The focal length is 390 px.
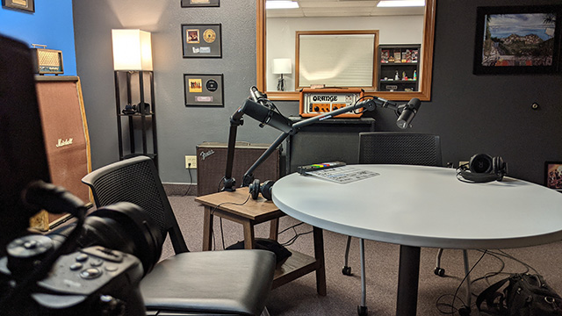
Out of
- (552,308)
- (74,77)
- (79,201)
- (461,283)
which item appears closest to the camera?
(79,201)

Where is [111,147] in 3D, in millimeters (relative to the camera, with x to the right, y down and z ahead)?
(-1659, -107, 3822)

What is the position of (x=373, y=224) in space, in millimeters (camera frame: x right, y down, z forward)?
(250, 179, 1055)

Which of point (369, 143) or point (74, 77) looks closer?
point (369, 143)

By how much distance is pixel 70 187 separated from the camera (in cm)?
283

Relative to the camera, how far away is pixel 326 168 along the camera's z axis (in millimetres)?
1843

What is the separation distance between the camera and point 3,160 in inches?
13.5

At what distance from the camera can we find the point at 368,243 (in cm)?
266

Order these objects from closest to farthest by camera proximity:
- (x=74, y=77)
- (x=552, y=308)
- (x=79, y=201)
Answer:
1. (x=79, y=201)
2. (x=552, y=308)
3. (x=74, y=77)

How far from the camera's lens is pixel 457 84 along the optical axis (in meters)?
3.38

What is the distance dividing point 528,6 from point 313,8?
69.4 inches

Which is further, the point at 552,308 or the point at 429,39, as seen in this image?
the point at 429,39

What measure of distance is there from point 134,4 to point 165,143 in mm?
1294

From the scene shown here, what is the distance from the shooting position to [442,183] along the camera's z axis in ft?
5.24

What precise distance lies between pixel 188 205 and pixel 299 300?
1800 mm

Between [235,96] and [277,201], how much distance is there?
243cm

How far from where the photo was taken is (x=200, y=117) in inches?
146

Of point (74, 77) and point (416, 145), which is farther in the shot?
point (74, 77)

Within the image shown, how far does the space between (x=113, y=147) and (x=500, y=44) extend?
3.61 m

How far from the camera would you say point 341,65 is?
410 cm

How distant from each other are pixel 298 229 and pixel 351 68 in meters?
1.98

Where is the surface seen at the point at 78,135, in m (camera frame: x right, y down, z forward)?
(-1.52, -0.17, 2.94)

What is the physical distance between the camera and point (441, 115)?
342 centimetres
